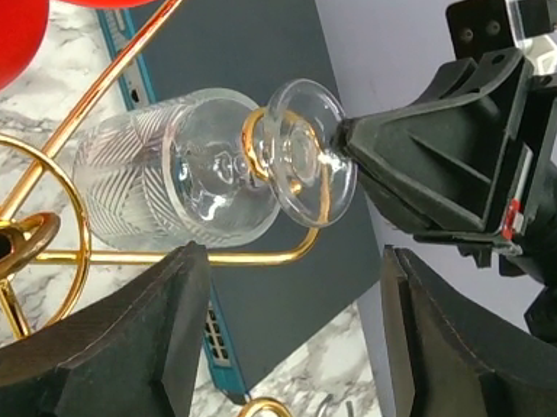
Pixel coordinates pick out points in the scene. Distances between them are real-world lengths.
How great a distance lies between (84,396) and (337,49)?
2.401ft

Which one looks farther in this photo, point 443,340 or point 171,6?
point 171,6

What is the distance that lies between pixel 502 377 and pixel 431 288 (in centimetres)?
4.4

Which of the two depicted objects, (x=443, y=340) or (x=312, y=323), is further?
(x=312, y=323)

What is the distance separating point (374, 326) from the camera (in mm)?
801

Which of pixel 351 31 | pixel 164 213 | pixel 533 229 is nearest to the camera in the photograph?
pixel 164 213

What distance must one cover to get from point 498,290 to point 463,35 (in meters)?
0.458

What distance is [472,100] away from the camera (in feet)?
0.851

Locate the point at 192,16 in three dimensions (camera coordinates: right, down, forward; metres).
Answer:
(-0.084, -0.189, 0.557)

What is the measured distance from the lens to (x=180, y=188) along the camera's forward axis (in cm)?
20.9

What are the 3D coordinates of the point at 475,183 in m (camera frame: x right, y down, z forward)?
(0.091, -0.012, 0.257)

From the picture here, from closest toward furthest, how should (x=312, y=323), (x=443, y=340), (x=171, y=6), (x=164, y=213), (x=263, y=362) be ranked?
(x=443, y=340) < (x=171, y=6) < (x=164, y=213) < (x=263, y=362) < (x=312, y=323)

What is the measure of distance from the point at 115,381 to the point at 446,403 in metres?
0.050

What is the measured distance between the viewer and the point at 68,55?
50.9cm

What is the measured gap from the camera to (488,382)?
65 mm

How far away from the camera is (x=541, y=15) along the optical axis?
30.1 centimetres

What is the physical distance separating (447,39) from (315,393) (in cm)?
46.6

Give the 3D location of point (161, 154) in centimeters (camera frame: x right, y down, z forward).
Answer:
(-4.3, -2.0, 21.3)

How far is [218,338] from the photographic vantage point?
1.875ft

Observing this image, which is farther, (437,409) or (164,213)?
(164,213)

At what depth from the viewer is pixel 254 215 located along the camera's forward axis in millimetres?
215

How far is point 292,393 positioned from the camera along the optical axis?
689 mm

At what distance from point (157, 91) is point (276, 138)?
0.349 metres
